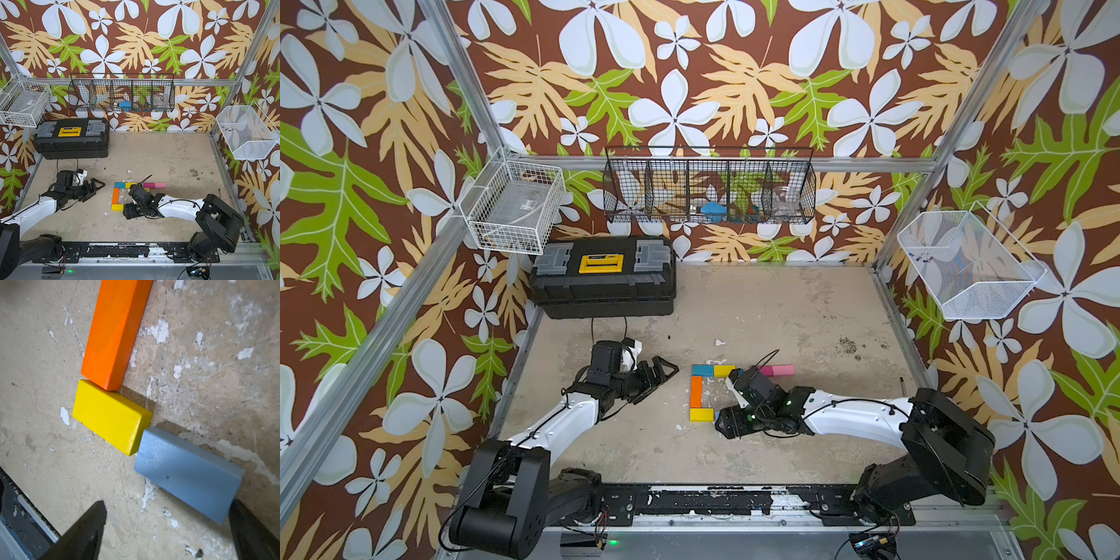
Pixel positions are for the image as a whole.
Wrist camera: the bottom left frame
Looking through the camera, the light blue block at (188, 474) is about 8.9 centimeters away.
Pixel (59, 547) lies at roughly 6.9 centimeters from the camera.
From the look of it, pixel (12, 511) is 25.5 centimeters from the camera.
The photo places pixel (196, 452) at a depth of 8.8 centimeters.
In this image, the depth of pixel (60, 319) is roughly 15.7 centimeters.
